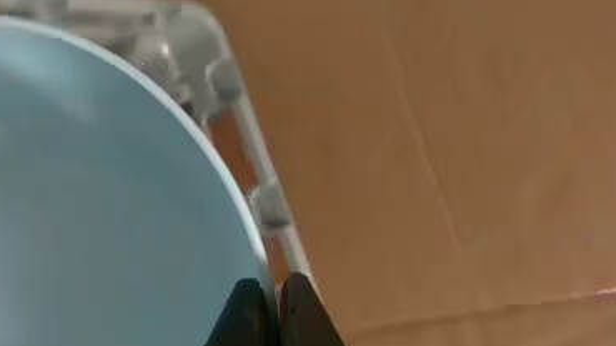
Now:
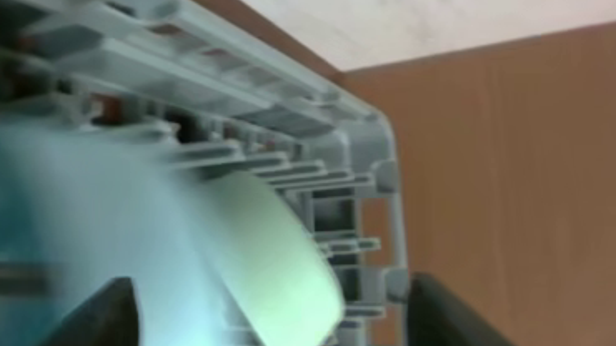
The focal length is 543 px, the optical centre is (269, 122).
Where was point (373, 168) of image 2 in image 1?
[208, 74]
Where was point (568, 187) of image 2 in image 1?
[468, 20]
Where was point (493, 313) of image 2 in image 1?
[420, 193]
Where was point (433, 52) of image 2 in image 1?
out of view
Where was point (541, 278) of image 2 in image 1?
[463, 139]
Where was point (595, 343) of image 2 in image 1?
[537, 196]
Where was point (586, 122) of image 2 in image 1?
out of view
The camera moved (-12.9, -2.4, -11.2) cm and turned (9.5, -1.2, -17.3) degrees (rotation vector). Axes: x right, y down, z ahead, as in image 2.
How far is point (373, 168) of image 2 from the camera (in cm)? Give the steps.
Match in image 1: (208, 74)
Lens distortion: small
With the camera's turn undone = (208, 74) rotated by (-9.5, 1.2, 17.3) degrees = (223, 149)
Parallax in x = 223 − 373 = -150 px
Pixels from centre = 223 − 269 = -46 px
Depth = (focal length × move right − pixels from centre × move ahead) ÷ parallax = (543 × (-12.9) − (-46) × (-11.2)) ÷ (-150) = (-7004.7 − 515.2) ÷ (-150) = -7519.9 ÷ (-150) = 50.1 cm
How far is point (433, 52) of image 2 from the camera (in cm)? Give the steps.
Match in image 1: out of view, so can't triangulate
Depth ≈ 63.6 cm
